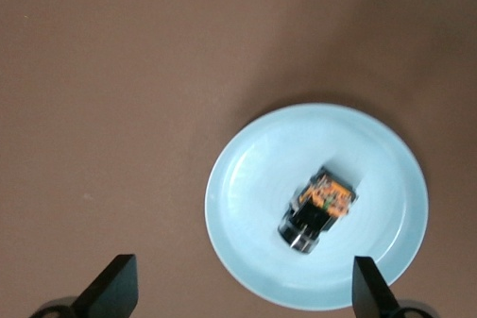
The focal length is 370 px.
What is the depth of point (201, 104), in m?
0.309
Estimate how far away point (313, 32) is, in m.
0.289
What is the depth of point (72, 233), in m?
0.347
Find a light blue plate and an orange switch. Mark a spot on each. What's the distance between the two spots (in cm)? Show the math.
Light blue plate: pixel (255, 192), depth: about 31.7 cm
Orange switch: pixel (321, 209), depth: about 28.6 cm
Difference across the image: about 5.3 cm
Depth difference = 31.7 - 28.6 = 3.1 cm
Distance = sqrt(difference across the image^2 + depth difference^2) = sqrt(5.3^2 + 3.1^2) = 6.1 cm
